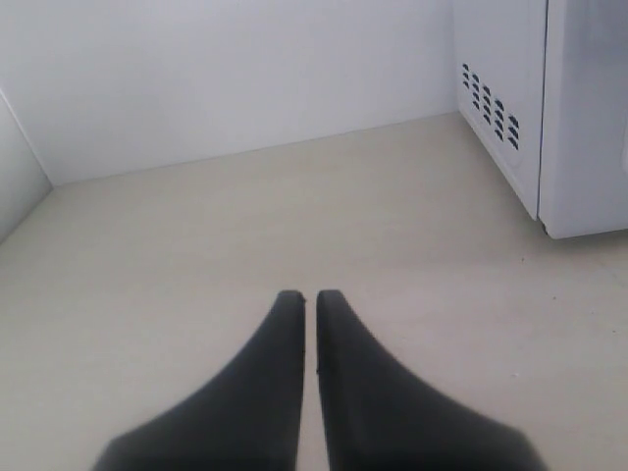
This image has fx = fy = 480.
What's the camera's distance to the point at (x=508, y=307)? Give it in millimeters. Around 335 mm.
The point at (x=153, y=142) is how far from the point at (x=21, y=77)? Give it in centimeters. 17.5 cm or so.
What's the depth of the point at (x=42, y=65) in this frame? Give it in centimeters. About 60.8 cm from the camera.
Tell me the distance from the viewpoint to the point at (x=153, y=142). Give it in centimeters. 66.7 cm from the camera.
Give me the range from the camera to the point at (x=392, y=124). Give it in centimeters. Maybe 65.0 cm.
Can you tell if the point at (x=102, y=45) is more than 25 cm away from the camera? Yes.
